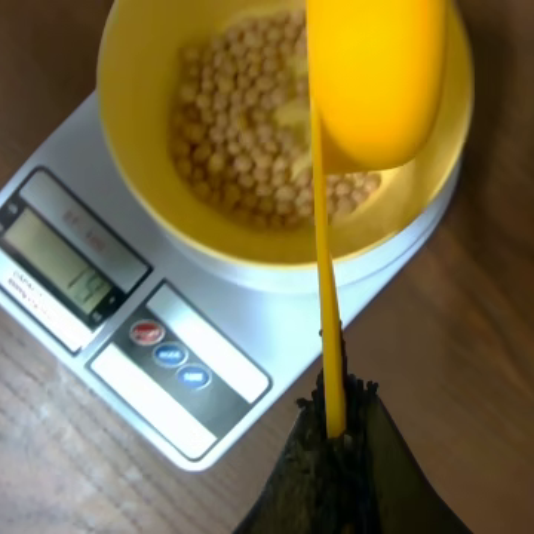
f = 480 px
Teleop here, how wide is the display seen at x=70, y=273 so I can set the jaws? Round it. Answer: Just about 2 cm.
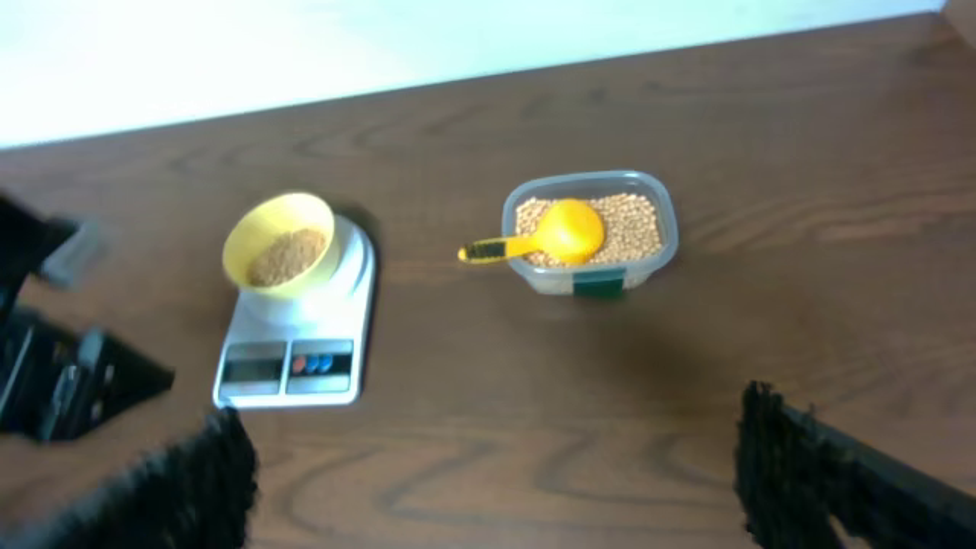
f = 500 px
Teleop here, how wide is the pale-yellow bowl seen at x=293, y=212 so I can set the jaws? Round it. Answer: Just about 12 cm.
